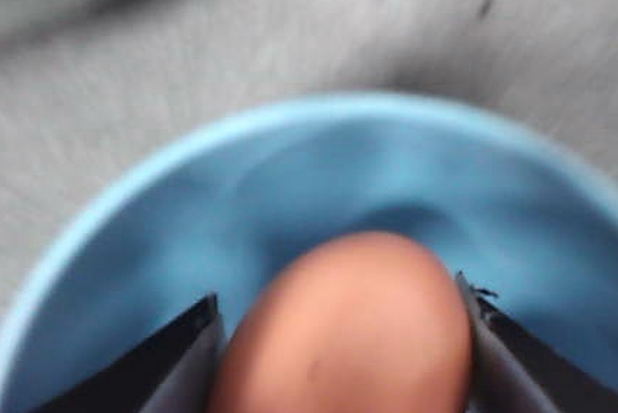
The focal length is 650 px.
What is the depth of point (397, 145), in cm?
11.5
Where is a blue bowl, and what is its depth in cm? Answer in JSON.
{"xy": [280, 178], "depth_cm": 12.3}
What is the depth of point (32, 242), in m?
0.156
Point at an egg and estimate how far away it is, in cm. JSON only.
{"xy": [345, 374], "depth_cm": 9.7}
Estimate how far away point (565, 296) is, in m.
0.131
